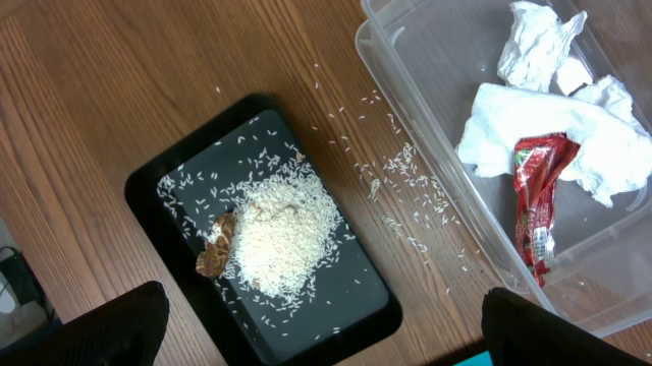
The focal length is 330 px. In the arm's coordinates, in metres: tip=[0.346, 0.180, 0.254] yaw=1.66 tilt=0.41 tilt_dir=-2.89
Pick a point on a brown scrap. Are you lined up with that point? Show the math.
Brown scrap: pixel (215, 247)
Where the gripper would land: (343, 202)
Offset right in the image ≈ -0.134 m
Offset up in the image ≈ -0.047 m
Image right, in the arm's axes = (cos(yaw), sin(yaw)) = (cos(1.66), sin(1.66)) = (-0.089, 0.996)
Image up, in the arm's axes = (-sin(yaw), cos(yaw)) = (-0.996, -0.089)
Move = offset right × image right + offset up × image up = -0.134 × (-0.089, 0.996) + (-0.047) × (-0.996, -0.089) = (0.059, -0.129) m
New position = tip + move = (0.346, 0.180) + (0.059, -0.129) = (0.405, 0.051) m
Length of the move = √(0.059² + (-0.129)²) = 0.142 m
Lined up (within 0.02 m)? 0.142 ≥ 0.02, so no
